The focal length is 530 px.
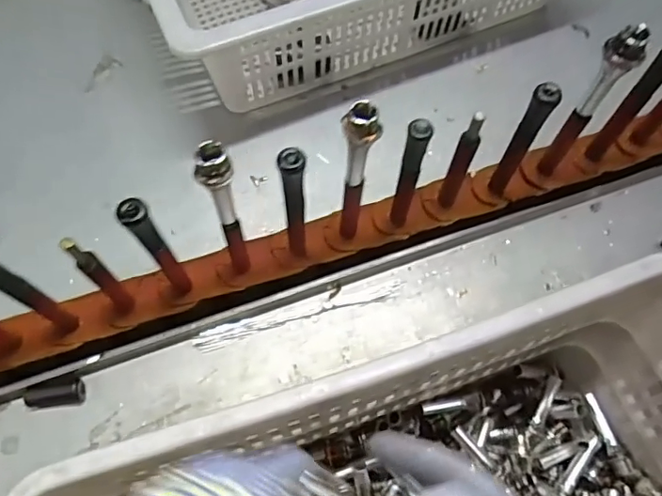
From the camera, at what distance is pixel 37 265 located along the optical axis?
0.539m

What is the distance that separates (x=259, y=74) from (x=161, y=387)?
33.3 cm

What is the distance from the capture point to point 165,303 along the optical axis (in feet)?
1.568

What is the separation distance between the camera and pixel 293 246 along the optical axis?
48.1 centimetres

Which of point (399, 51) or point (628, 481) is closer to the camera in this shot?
point (628, 481)

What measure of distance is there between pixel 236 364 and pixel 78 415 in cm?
14.2

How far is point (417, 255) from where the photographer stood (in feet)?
1.721

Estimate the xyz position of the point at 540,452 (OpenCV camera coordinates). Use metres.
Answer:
(0.222, 0.218, 0.574)

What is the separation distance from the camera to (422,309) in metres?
0.496

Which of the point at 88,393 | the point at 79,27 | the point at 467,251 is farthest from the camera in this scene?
the point at 79,27

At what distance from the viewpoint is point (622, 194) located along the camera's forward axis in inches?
22.22

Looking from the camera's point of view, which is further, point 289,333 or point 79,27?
point 79,27

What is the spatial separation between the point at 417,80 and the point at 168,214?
0.332 m

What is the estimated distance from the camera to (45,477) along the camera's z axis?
332mm

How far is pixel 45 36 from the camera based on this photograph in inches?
26.29

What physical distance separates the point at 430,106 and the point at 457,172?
0.535 ft

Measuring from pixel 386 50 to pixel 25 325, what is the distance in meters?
0.481

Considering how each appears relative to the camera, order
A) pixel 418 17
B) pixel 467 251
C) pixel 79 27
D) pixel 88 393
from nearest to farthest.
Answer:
1. pixel 88 393
2. pixel 467 251
3. pixel 418 17
4. pixel 79 27

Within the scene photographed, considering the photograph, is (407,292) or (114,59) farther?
(114,59)

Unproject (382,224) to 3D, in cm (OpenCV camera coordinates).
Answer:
(4.9, -2.2, 51.8)

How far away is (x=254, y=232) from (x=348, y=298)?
12.3 cm

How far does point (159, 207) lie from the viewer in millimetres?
557

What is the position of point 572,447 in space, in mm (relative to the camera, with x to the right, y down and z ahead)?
(250, 208, 561)
